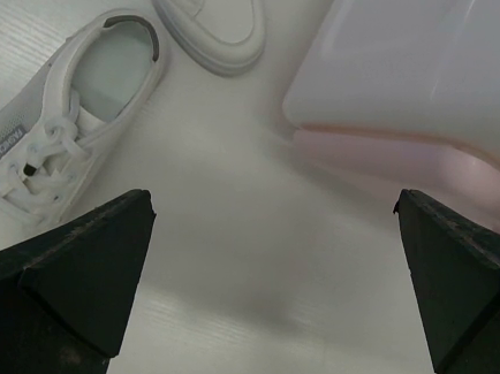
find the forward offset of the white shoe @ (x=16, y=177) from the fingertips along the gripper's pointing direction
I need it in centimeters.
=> Something like 9.4 centimeters.
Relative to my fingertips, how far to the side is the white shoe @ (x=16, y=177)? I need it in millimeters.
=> About 180 millimeters to the left.
